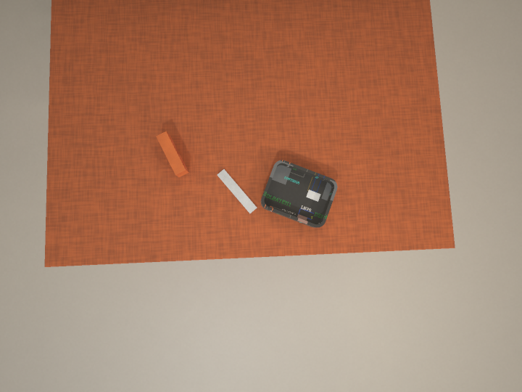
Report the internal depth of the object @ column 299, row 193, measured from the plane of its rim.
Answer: 1.0in
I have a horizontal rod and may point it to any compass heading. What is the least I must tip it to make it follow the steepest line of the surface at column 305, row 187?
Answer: 0°
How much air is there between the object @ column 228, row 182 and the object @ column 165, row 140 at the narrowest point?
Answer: 2.9in
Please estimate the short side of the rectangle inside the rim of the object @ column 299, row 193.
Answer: 4.6in
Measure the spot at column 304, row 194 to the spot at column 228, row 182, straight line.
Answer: 8.0in
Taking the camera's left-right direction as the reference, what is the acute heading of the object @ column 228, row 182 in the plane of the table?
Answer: 49°
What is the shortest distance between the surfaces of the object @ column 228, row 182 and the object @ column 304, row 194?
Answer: 0.5in
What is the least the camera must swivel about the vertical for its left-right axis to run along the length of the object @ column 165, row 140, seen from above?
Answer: 62°
